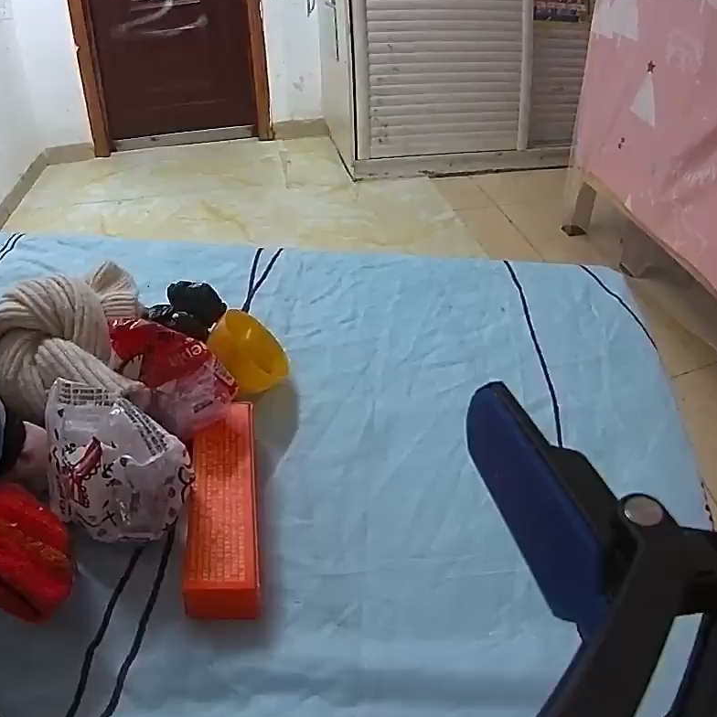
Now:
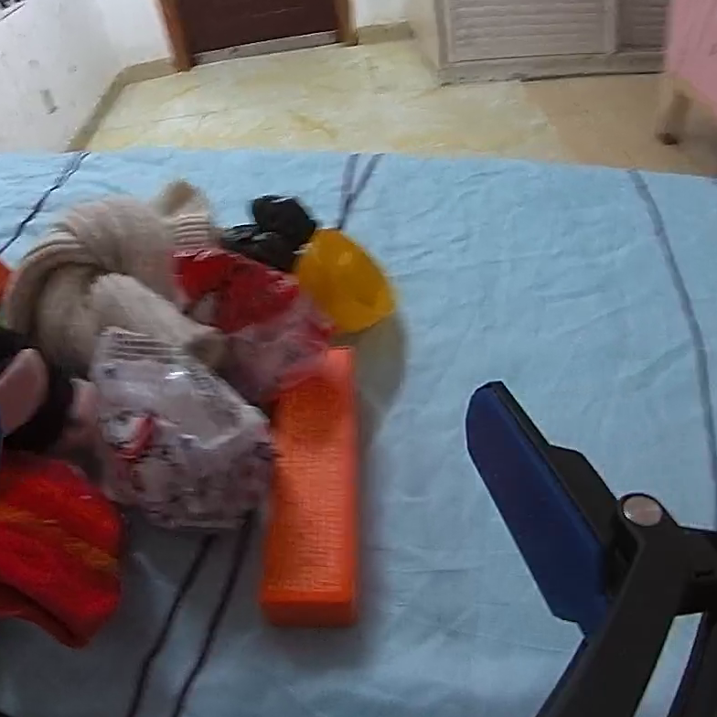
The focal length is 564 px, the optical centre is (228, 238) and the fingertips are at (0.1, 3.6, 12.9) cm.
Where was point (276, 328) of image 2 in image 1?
[192, 383]
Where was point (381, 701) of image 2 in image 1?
[287, 675]
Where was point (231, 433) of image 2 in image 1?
[161, 455]
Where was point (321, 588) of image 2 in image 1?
[232, 579]
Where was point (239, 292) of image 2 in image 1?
[161, 355]
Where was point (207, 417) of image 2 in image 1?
[142, 443]
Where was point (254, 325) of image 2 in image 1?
[173, 380]
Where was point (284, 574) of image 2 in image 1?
[202, 569]
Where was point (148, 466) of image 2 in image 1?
[92, 483]
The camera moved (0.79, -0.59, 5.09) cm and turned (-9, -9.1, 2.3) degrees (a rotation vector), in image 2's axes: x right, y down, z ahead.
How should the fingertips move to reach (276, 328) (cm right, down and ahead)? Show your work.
Same point in image 1: (192, 383)
Lens distortion: too large to triangulate
Estimated depth ≈ 17.9 cm
Right of the camera = (x - centre x) × depth / focal length = (276 - 228) × 17.9 / 564 = 1.5 cm
Down from the camera = (y - centre y) × depth / focal length = (328 - 238) × 17.9 / 564 = 2.9 cm
Offset = (right, down, depth) - fingertips = (1.5, 2.9, 17.9) - (0.1, 3.6, 12.9) = (1.4, -0.7, 5.0) cm
Is that point where the fingertips would close? no
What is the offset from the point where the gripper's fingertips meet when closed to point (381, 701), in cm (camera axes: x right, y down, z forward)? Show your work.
Same point in image 1: (287, 675)
Lens distortion: too large to triangulate
Estimated depth ≈ 11.1 cm
Right of the camera ≈ 4.2 cm
Down from the camera ≈ 12.8 cm
Offset = (right, down, depth) - fingertips = (4.2, 12.8, 11.1) - (0.1, 3.6, 12.9) = (4.1, 9.2, -1.8) cm
Is that point where the fingertips would close? no
